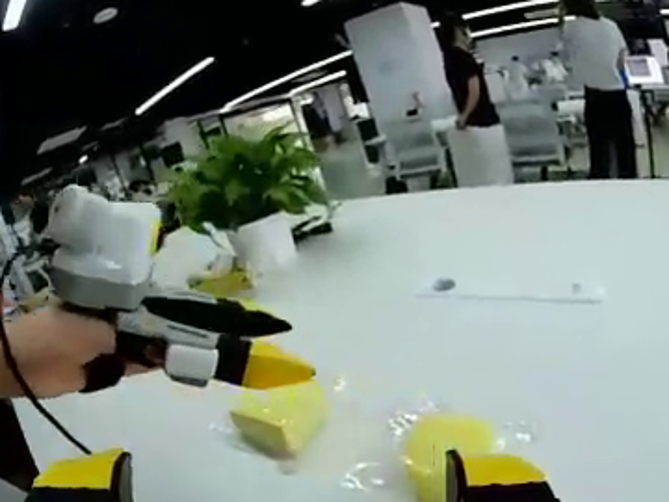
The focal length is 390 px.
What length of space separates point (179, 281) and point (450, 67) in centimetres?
231.1

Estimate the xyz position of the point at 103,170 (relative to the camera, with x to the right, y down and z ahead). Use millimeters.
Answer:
(-3319, -1253, 4927)

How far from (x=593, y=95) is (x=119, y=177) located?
565.2cm

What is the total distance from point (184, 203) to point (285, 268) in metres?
0.278

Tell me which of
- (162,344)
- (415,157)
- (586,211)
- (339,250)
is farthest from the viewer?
(415,157)

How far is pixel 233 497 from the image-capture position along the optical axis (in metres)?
0.314

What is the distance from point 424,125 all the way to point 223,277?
317.8 centimetres

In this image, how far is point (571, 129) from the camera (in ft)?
8.857

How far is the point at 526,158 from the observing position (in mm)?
2932

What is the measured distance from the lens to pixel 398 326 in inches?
21.14

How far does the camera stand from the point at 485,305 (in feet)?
1.701

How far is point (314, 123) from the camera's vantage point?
5339mm

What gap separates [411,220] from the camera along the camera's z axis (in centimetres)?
97.7

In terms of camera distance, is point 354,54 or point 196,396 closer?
point 196,396

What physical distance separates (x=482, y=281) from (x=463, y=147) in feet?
7.911

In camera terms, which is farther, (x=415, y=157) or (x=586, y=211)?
(x=415, y=157)

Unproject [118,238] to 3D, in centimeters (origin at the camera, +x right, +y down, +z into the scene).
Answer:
(-13.1, -0.9, 21.3)

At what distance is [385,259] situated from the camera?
77.9cm

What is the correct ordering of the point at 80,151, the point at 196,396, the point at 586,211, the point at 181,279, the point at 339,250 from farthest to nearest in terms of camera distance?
1. the point at 80,151
2. the point at 181,279
3. the point at 339,250
4. the point at 586,211
5. the point at 196,396

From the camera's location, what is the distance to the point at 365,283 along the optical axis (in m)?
0.699

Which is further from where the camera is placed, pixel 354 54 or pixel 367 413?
pixel 354 54

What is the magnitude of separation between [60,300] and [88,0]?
3.573 metres

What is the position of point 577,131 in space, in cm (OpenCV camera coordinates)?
(201.8, -101.4, 269.1)
